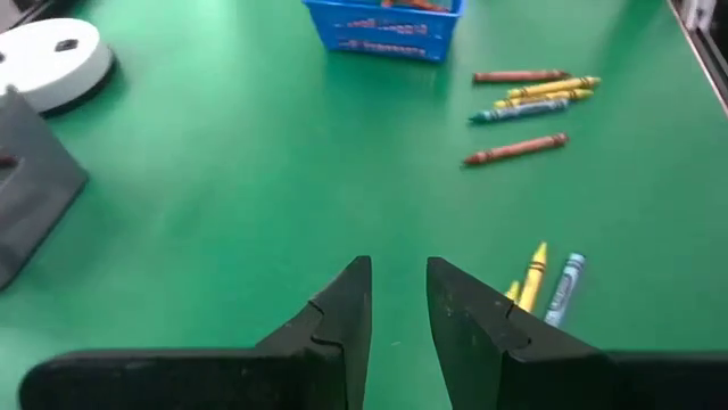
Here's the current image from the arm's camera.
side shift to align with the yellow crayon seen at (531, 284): Right 3.7 in.
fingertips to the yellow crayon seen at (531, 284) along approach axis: 4.2 in.
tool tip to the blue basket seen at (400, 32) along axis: 11.3 in.
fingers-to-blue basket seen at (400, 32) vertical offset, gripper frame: Up 3.7 in.
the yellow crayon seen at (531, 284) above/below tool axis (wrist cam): Down 2.7 in.
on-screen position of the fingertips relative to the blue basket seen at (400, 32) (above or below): Below.
